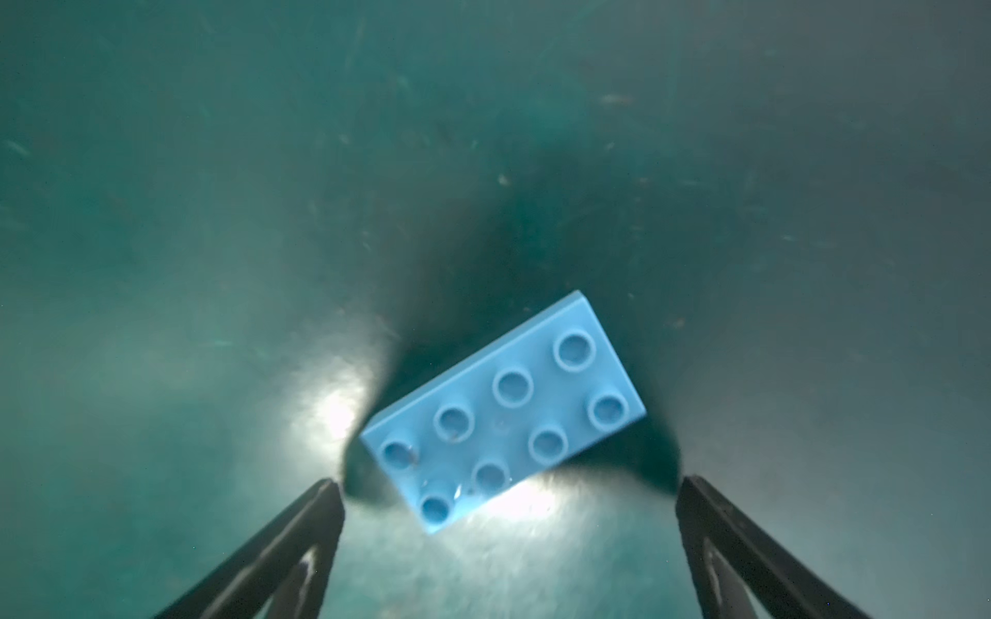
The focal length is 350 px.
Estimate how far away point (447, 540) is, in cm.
10.1
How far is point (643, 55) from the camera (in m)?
0.077
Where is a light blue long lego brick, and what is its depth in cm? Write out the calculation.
Pixel: (538, 396)
Endpoints: (395, 485), (614, 351)
Apparent size = √((614 - 395)² + (485 - 351)²) = 257 px
True size ≈ 6.2 cm
Depth = focal length · true size / apparent size = 350 · 6.2 / 257 = 8.4 cm
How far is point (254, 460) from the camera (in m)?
0.097
